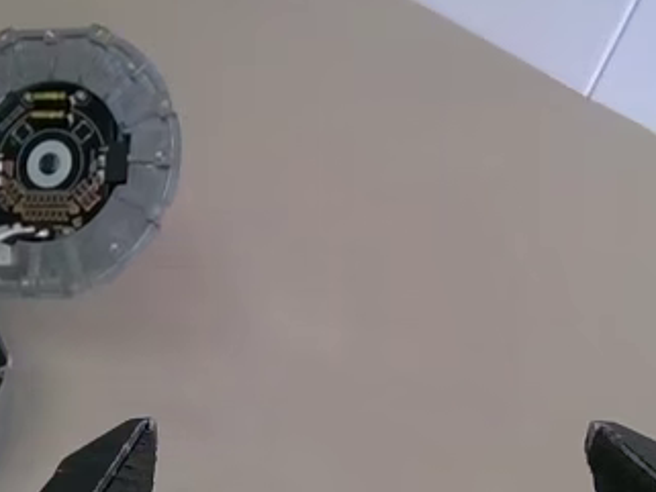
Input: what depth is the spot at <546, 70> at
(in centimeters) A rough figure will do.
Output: Roughly 60 centimeters.
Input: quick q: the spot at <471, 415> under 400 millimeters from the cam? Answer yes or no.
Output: yes
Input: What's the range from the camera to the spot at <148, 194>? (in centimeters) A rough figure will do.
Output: Maybe 24 centimeters.
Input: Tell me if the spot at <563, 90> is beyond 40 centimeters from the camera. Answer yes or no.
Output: yes
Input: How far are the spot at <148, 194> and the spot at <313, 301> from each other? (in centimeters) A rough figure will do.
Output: About 10 centimeters apart.
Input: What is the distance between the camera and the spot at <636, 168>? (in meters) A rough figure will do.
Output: Its depth is about 0.52 meters.
